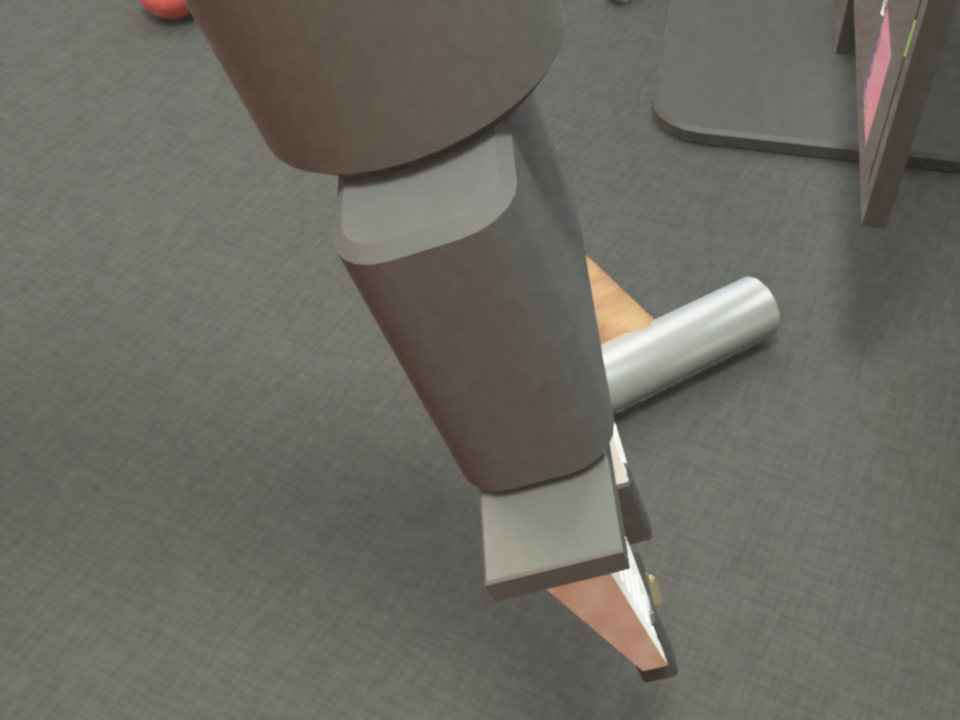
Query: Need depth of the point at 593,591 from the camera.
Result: Approx. 0.219 m
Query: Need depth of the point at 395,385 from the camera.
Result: Approx. 0.470 m
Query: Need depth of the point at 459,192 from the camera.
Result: Approx. 0.170 m
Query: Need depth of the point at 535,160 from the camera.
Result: Approx. 0.200 m
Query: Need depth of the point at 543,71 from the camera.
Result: Approx. 0.178 m
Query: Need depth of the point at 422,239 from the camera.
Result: Approx. 0.167 m
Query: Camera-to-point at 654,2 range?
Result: Approx. 0.678 m
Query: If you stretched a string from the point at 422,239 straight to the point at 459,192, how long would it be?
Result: Approx. 0.009 m
